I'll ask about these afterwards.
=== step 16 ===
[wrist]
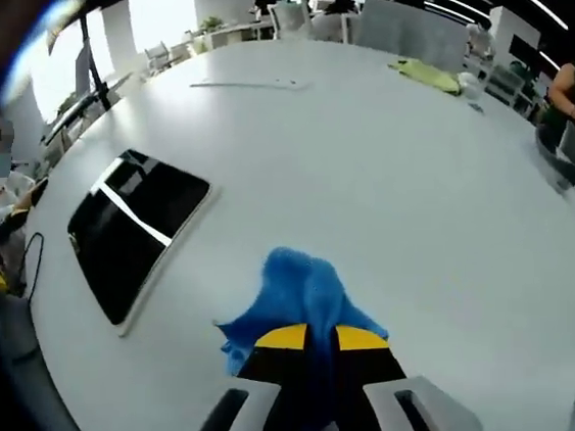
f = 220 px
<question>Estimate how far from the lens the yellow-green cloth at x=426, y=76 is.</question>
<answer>40.4 cm</answer>
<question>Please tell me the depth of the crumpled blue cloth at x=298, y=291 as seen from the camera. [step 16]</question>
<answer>11.5 cm</answer>
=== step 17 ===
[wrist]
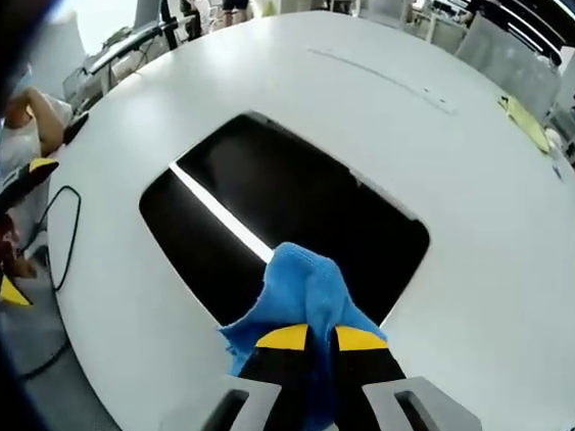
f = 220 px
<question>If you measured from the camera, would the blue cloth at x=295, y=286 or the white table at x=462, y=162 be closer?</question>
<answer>the blue cloth</answer>
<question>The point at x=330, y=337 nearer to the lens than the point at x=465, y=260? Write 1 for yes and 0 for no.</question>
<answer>1</answer>
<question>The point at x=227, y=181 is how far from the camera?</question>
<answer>18.0 cm</answer>
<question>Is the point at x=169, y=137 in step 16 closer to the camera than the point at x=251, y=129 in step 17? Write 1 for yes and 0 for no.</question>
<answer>0</answer>
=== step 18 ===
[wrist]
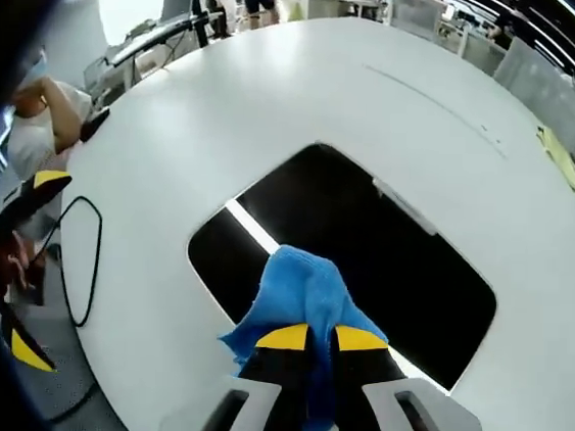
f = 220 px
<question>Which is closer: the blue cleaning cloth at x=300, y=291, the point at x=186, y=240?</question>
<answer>the blue cleaning cloth at x=300, y=291</answer>
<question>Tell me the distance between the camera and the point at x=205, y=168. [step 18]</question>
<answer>20.2 cm</answer>
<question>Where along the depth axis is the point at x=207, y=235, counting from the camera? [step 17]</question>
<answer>15.8 cm</answer>
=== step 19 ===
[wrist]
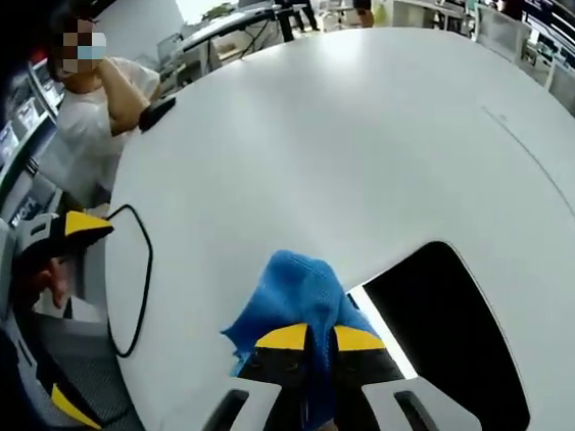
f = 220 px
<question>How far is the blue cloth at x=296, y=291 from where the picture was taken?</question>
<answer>11.6 cm</answer>
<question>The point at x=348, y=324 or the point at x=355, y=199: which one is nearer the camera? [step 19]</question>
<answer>the point at x=348, y=324</answer>
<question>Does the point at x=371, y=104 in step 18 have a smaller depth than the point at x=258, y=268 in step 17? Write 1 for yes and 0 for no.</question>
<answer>0</answer>
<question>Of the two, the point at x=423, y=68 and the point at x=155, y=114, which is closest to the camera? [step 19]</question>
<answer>the point at x=423, y=68</answer>
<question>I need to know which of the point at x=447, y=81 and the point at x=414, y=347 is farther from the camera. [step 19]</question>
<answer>the point at x=447, y=81</answer>
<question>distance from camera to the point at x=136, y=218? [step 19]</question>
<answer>22.8 cm</answer>
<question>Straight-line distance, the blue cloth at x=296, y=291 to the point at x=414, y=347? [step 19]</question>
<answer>8.6 cm</answer>
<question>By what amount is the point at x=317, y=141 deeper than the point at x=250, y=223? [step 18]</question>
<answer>3.7 cm</answer>
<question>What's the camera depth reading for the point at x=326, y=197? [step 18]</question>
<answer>16.8 cm</answer>
